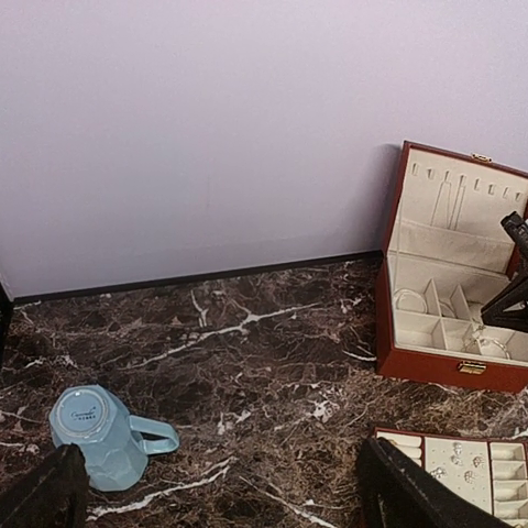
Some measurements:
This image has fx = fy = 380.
Is 0.2 meters more than the distance from the fingertips to the cream-lined tray at (x=484, y=472)? (Y/N)
N.
distance left right from fingers to the light blue cup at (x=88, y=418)? Roughly is fine.
0.11 meters to the left.
Is the light blue cup still farther away than 0.08 meters along the line the tool tip is pointing? (Y/N)
Y.
